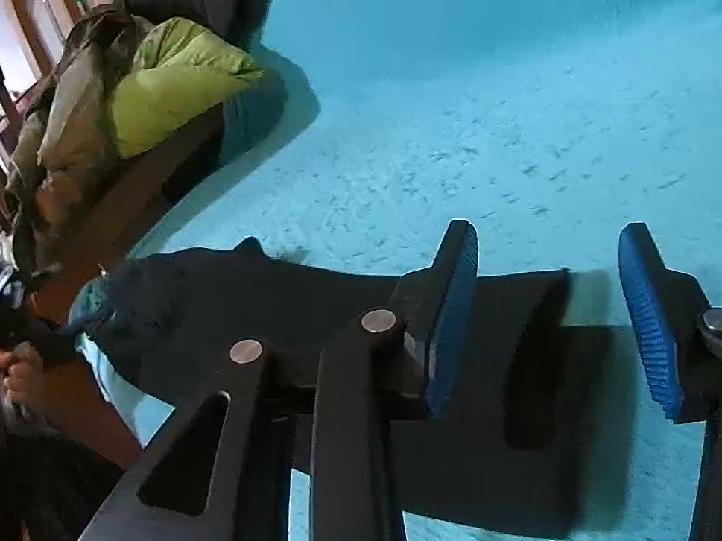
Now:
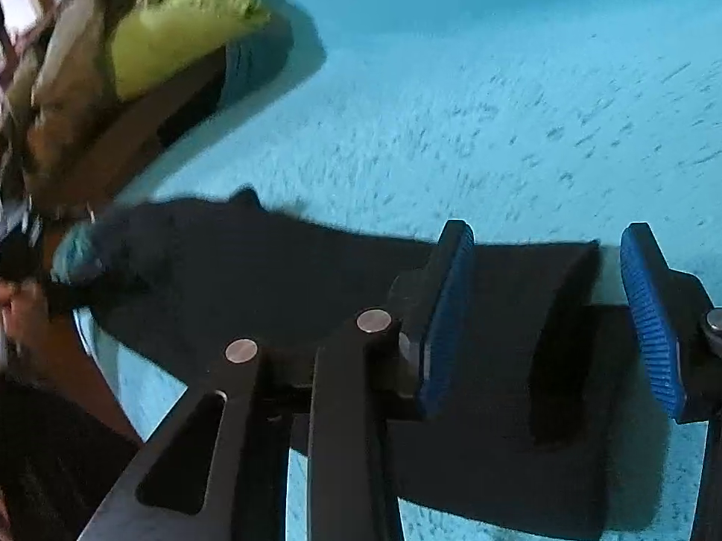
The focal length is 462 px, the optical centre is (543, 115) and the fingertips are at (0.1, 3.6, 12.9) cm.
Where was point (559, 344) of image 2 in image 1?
[533, 365]
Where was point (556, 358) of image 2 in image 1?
[530, 378]
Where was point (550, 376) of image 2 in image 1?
[525, 391]
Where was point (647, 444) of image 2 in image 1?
[611, 451]
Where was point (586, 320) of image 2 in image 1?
[559, 340]
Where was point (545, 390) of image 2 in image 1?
[520, 403]
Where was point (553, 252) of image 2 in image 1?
[528, 281]
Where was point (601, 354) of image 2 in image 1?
[570, 370]
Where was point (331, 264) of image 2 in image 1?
[329, 304]
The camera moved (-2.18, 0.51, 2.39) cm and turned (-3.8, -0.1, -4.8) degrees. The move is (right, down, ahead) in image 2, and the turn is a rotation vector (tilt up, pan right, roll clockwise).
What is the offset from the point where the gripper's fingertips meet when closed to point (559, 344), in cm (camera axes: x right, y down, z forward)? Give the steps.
Same point in image 1: (533, 365)
Lens distortion: too large to triangulate
Estimated depth ≈ 19.9 cm
Right of the camera ≈ 0.8 cm
Down from the camera ≈ 10.8 cm
Offset = (right, down, depth) - fingertips = (0.8, 10.8, 19.9) - (0.1, 3.6, 12.9) = (0.7, 7.2, 7.0) cm
Between the fingers? no
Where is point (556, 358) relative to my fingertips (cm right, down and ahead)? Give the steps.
Same point in image 1: (530, 378)
Lens distortion: too large to triangulate
Estimated depth ≈ 19.4 cm
Right of the camera ≈ 0.6 cm
Down from the camera ≈ 11.4 cm
Offset = (right, down, depth) - fingertips = (0.6, 11.4, 19.4) - (0.1, 3.6, 12.9) = (0.5, 7.8, 6.5) cm
Between the fingers? no
